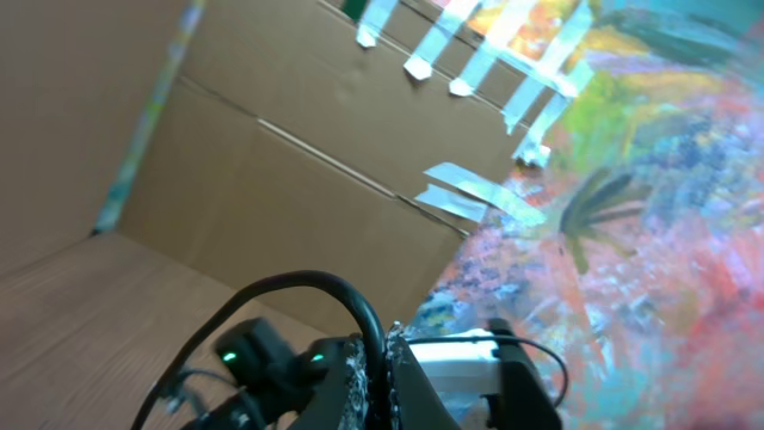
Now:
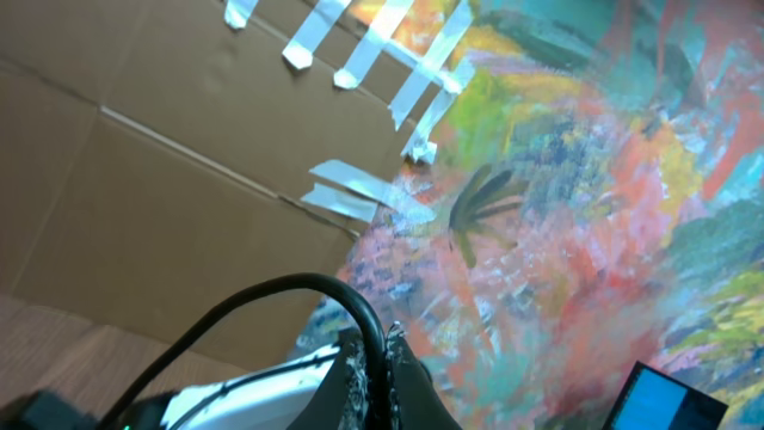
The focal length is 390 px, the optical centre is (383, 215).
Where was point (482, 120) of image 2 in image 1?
[600, 122]
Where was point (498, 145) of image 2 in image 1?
[617, 148]
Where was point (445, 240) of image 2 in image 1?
[555, 244]
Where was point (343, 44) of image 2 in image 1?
[460, 55]
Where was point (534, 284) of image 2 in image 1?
[655, 297]
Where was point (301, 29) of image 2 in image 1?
[422, 43]
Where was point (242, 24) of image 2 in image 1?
[372, 43]
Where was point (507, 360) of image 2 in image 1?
[622, 376]
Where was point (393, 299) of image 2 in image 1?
[498, 298]
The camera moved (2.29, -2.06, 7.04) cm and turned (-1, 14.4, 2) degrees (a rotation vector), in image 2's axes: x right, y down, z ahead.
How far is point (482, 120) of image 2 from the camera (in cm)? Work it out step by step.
Same point in image 1: (600, 122)
Lens distortion: small
Without the rotation = (600, 122) rotated by (1, -14.4, -2) degrees = (483, 119)
Parallax in x = 483 - 482 = 1 px, too small to triangulate
Depth ≈ 96.5 cm
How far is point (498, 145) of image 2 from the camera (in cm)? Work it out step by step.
Same point in image 1: (617, 148)
Lens distortion: small
Without the rotation = (617, 148) rotated by (1, -14.4, -2) degrees = (497, 143)
Parallax in y = 143 - 145 = -2 px, too small to triangulate
Depth ≈ 99.7 cm
